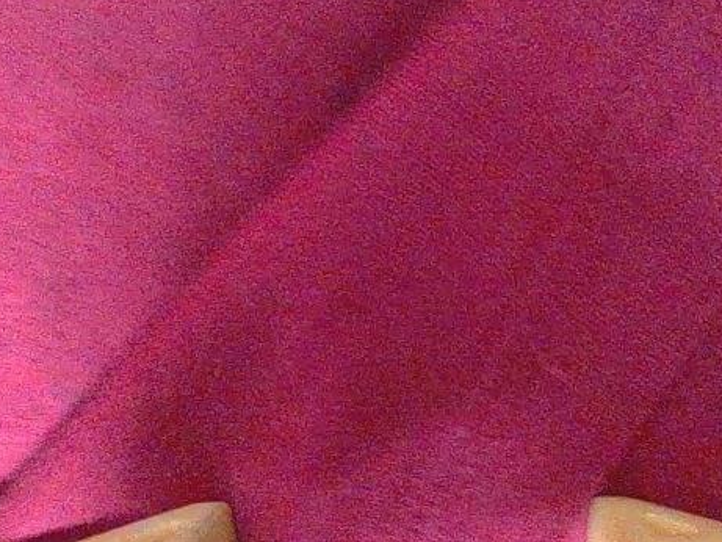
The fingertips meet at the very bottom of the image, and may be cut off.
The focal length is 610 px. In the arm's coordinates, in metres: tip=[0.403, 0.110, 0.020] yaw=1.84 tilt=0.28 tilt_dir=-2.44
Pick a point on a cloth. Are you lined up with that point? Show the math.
Cloth: at (398, 240)
Where the gripper would land: (413, 528)
Error right in the picture ≈ -0.002 m
Error up in the picture ≈ 0.043 m
Picture right, in the arm's axes = (cos(yaw), sin(yaw)) = (cos(1.84), sin(1.84)) = (-0.266, 0.964)
Picture up, in the arm's axes = (-sin(yaw), cos(yaw)) = (-0.964, -0.266)
Move = error right × picture right + error up × picture up = -0.002 × (-0.266, 0.964) + 0.043 × (-0.964, -0.266) = (-0.041, -0.013) m
Goal = tip + move = (0.403, 0.110) + (-0.041, -0.013) = (0.362, 0.097) m
Length of the move = √((-0.041)² + (-0.013)²) = 0.043 m
Lined up (within 0.02 m)? 0.043 ≥ 0.02, so no
